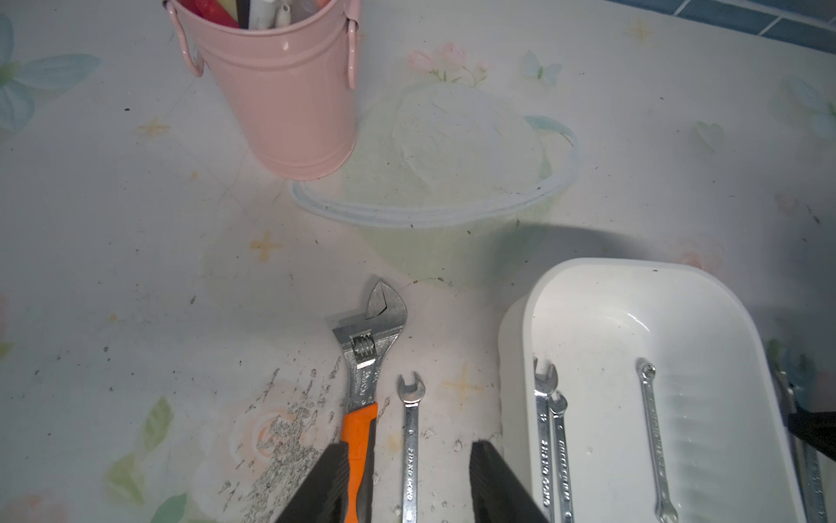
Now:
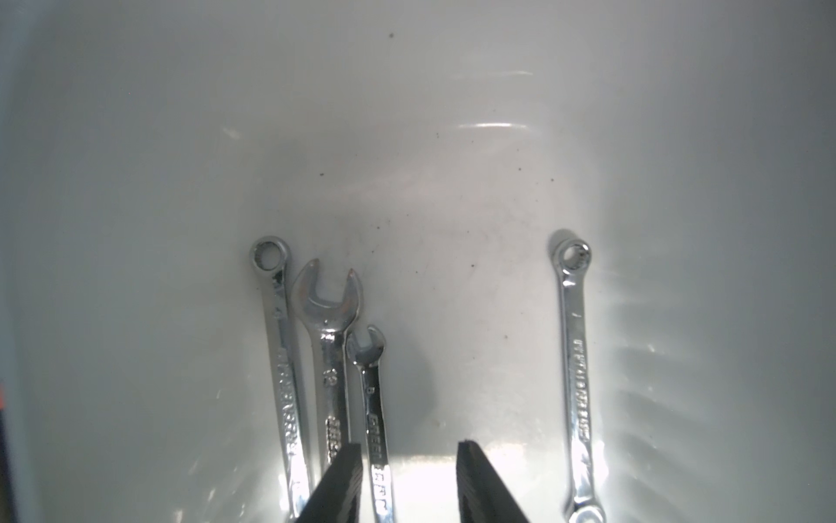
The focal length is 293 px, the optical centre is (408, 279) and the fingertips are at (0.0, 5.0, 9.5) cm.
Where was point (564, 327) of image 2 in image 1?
[645, 405]
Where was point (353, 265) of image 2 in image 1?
[550, 360]
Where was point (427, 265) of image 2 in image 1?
[582, 366]
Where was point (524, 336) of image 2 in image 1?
[627, 407]
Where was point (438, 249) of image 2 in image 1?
[587, 359]
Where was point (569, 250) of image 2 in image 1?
[645, 368]
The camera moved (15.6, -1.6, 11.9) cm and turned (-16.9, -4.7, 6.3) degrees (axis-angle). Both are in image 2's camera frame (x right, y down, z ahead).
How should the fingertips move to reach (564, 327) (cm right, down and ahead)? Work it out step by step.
Same point in image 1: (645, 405)
Lens distortion: small
Corrected for the turn = (645, 405) rotated by (16.9, 4.7, -6.3) degrees = (677, 290)
Shift in x = 677 - 564 = 113 px
Pixels from centre = 677 - 408 = 269 px
Depth = (focal length × move right - pixels from centre × move ahead) / shift = (293 × 15.6 - 269 × 11.9) / 113 = (4570.8 - 3201.1) / 113 = 1369.7 / 113 = 12.1 cm
Right of the camera = (x - centre x) × depth / focal length = (564 - 408) × 12.1 / 293 = 6.4 cm
Down from the camera = (y - centre y) × depth / focal length = (327 - 279) × 12.1 / 293 = 2.0 cm
From the fingertips = (right, down, depth) - fingertips = (6.4, 2.0, 12.1) - (0.0, 5.0, 9.5) = (6.4, -3.0, 2.6) cm
Between the fingers? no
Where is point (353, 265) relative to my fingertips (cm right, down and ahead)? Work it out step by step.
Same point in image 1: (550, 360)
Lens distortion: small
Corrected for the turn = (550, 360) rotated by (16.9, 4.7, -6.3) degrees = (580, 256)
Shift in x = 580 - 353 = 227 px
Pixels from centre = 580 - 408 = 172 px
Depth = (focal length × move right - pixels from centre × move ahead) / shift = (293 × 15.6 - 172 × 11.9) / 227 = (4570.8 - 2046.8) / 227 = 2524 / 227 = 11.1 cm
Right of the camera = (x - centre x) × depth / focal length = (353 - 408) × 11.1 / 293 = -2.1 cm
Down from the camera = (y - centre y) × depth / focal length = (265 - 279) × 11.1 / 293 = -0.5 cm
From the fingertips = (right, down, depth) - fingertips = (-2.1, -0.5, 11.1) - (0.0, 5.0, 9.5) = (-2.1, -5.5, 1.6) cm
Between the fingers? no
